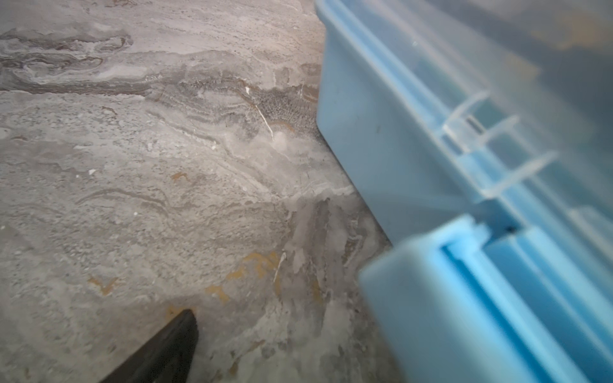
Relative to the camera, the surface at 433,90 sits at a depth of 70 millimeters.
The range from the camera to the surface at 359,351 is 100 millimeters.
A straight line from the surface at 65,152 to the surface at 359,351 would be 204 millimeters long.
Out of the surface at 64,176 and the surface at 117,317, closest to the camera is the surface at 117,317.
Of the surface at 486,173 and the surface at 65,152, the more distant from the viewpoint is the surface at 65,152.
